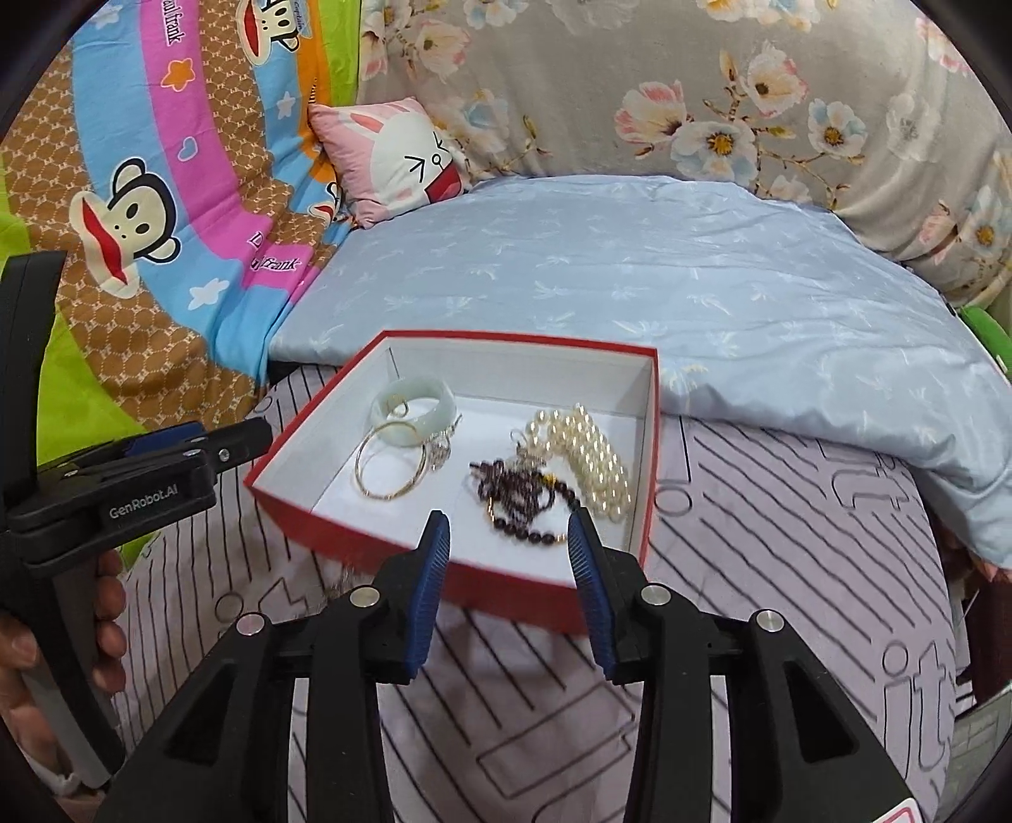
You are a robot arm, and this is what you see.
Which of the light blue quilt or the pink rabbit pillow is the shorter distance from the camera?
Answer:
light blue quilt
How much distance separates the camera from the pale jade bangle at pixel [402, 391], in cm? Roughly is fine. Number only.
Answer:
34
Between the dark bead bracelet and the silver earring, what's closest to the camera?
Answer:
dark bead bracelet
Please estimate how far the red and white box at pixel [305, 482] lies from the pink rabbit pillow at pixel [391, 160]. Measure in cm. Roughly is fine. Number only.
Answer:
79
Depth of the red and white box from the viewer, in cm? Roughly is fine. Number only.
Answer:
26
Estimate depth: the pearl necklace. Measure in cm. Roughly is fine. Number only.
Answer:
24
